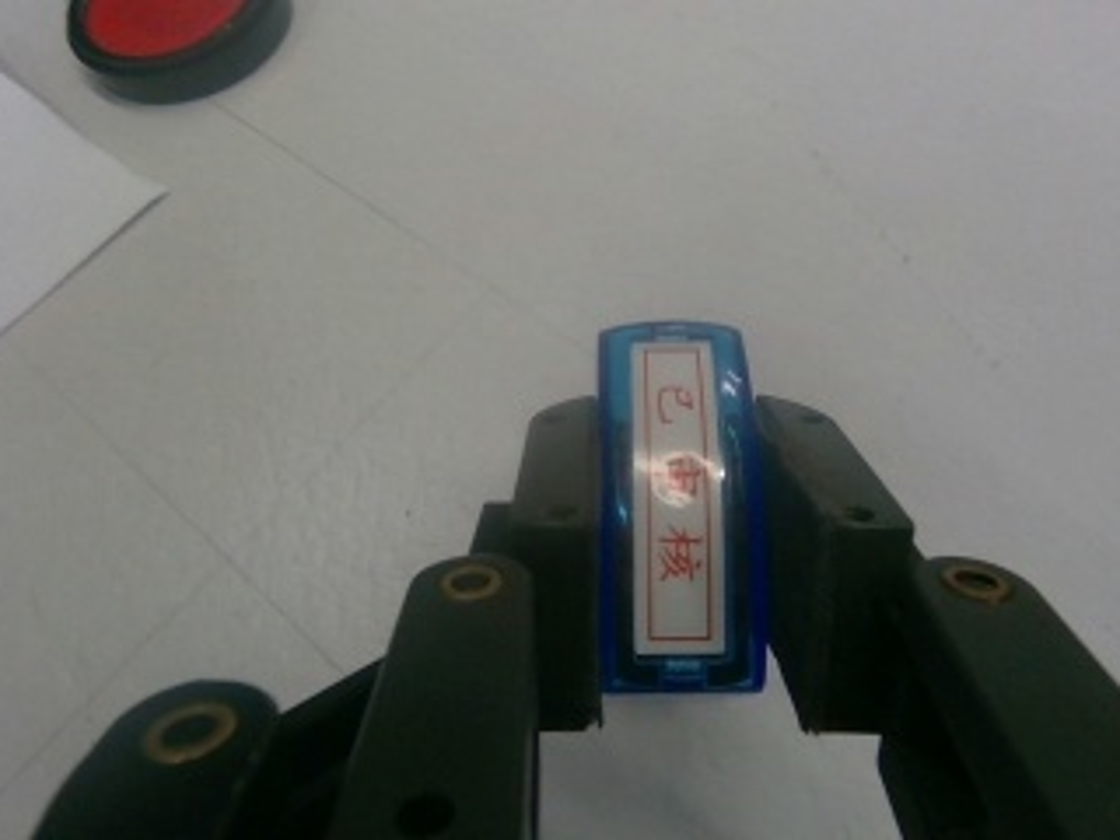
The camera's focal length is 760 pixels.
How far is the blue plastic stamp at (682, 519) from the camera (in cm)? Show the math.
Actual span: about 4.4 cm
Edge pixels: (680, 323), (685, 690)
Span in pixels = sqrt((685 - 680)^2 + (690 - 323)^2) = 367 px
Depth = focal length * actual span / span in pixels = 760 * 4.4 / 367 = 9.1 cm
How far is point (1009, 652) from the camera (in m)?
0.061
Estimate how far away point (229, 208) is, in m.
0.219
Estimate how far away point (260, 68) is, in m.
0.243
